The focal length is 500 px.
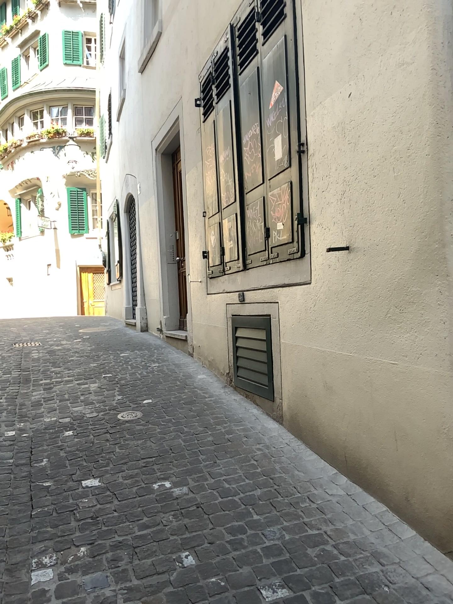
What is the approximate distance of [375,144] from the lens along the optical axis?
2336 mm

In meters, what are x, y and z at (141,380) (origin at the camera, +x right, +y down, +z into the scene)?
(-0.83, 0.77, 4.86)

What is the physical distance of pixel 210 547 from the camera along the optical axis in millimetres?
2174

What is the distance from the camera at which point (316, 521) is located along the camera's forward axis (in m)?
2.35

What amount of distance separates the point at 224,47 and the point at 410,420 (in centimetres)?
338

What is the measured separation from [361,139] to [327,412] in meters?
1.51

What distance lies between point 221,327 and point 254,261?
1044 mm

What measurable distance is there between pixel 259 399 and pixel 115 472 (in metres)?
1.36

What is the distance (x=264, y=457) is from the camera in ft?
9.96

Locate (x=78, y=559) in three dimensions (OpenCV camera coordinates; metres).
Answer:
(-0.64, 1.10, 2.14)

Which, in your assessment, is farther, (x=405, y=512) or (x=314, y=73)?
(x=314, y=73)

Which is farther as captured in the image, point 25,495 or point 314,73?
point 314,73

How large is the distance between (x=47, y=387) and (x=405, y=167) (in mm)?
3775

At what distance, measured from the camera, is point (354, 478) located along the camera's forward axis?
2.70 meters

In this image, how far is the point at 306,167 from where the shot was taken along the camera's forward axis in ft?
9.88

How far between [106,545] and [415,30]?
2552mm

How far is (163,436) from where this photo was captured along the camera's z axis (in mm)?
3430

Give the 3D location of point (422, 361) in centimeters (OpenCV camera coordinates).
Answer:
(83, 26, 214)

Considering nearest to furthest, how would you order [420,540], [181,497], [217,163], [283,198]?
1. [420,540]
2. [181,497]
3. [283,198]
4. [217,163]

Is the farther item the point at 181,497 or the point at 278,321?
the point at 278,321

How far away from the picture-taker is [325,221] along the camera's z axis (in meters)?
2.83

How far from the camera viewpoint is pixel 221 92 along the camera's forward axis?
4.23 meters

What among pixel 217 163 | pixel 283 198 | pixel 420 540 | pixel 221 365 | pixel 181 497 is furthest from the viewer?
pixel 221 365
